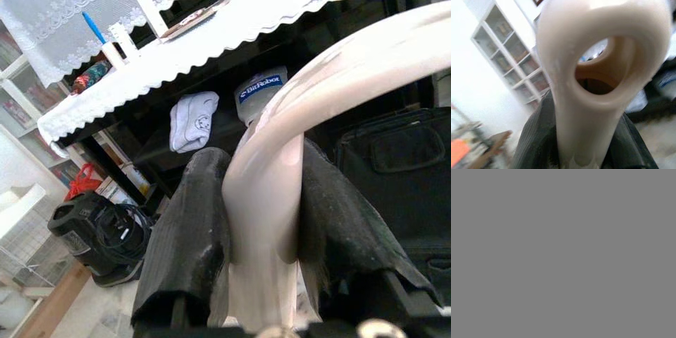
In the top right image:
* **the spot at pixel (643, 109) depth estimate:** 87 cm
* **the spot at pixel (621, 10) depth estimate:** 4 cm
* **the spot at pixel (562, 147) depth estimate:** 6 cm
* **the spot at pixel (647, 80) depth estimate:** 6 cm
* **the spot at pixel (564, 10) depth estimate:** 4 cm
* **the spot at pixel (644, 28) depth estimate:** 4 cm
